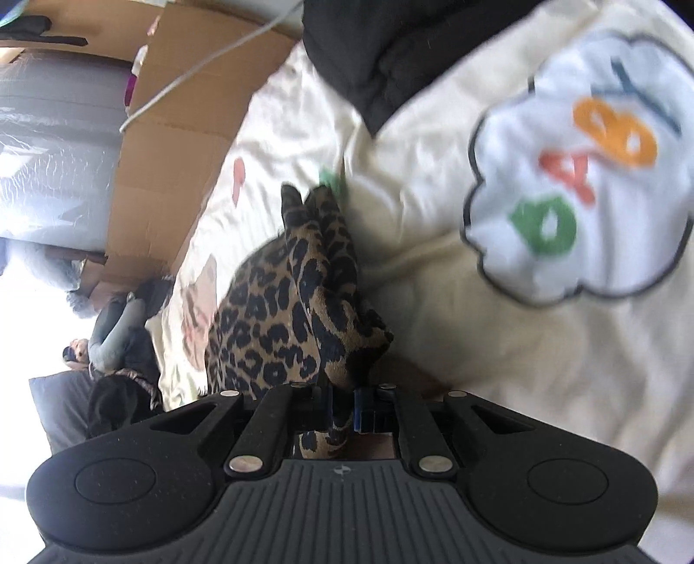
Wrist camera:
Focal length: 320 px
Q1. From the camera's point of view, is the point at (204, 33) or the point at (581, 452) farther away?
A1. point at (204, 33)

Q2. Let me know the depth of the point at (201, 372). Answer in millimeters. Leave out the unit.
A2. 462

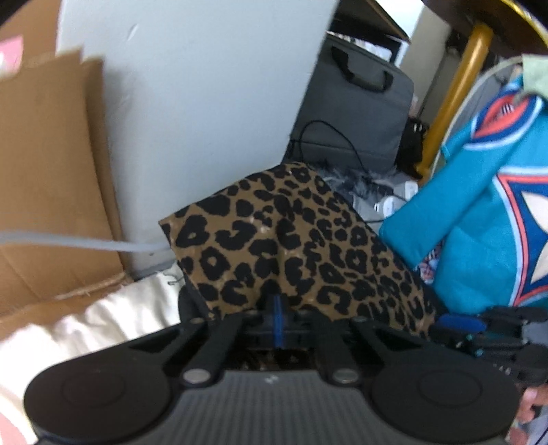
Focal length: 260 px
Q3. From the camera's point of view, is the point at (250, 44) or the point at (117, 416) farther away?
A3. point at (250, 44)

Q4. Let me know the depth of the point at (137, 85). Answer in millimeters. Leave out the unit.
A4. 134

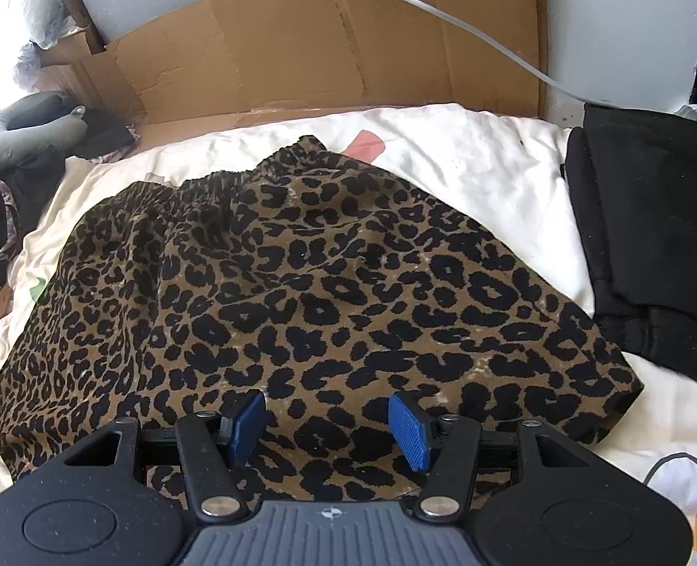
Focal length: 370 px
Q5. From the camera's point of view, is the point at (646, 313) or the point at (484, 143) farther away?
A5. point at (484, 143)

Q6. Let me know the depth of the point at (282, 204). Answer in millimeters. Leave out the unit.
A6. 333

